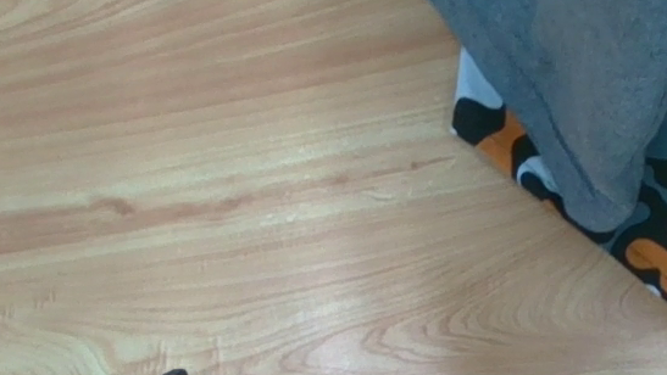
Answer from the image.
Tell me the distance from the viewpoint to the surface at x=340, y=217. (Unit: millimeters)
398 millimeters
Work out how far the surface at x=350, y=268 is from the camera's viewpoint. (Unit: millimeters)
395 millimeters
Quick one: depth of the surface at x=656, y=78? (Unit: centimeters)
22.2 centimeters
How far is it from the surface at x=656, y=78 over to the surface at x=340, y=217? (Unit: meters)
0.202 meters
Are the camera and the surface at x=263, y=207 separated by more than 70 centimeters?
No
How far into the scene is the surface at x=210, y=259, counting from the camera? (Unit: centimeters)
40.5 centimeters
